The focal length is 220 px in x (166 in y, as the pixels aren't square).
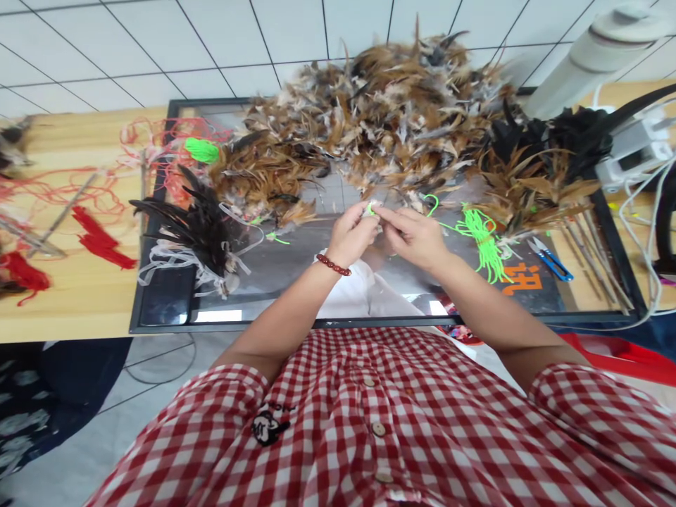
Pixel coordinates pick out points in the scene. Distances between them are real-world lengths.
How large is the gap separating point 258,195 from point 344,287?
29.2 cm

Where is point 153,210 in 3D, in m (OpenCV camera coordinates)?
(-0.280, -0.086, 0.350)

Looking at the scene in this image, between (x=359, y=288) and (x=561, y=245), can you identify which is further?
(x=359, y=288)

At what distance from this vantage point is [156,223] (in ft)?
1.294

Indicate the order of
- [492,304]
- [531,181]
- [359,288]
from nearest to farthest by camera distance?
[492,304] < [531,181] < [359,288]

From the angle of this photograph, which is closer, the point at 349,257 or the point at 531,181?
the point at 349,257

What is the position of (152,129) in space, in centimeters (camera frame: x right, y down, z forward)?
(-36.2, -32.2, 45.2)

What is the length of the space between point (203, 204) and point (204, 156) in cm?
12.8

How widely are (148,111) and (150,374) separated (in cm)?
155.7

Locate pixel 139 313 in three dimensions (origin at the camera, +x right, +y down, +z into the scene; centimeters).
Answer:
(-31.4, 12.7, 36.2)

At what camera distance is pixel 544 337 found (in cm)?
25.9

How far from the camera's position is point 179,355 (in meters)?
1.177

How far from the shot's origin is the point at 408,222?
281 millimetres

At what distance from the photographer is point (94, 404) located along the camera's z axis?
2.103ft

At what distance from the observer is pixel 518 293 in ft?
1.144

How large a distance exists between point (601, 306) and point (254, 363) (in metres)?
0.536

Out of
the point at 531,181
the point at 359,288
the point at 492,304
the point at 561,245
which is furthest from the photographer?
the point at 359,288

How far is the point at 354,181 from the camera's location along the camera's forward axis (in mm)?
403

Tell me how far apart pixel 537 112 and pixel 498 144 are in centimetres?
13.1

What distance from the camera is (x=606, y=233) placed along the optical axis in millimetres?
360

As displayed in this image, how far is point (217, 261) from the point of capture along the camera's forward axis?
13.80 inches

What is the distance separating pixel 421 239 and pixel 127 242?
0.505m

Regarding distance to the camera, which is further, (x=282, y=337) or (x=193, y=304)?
(x=193, y=304)
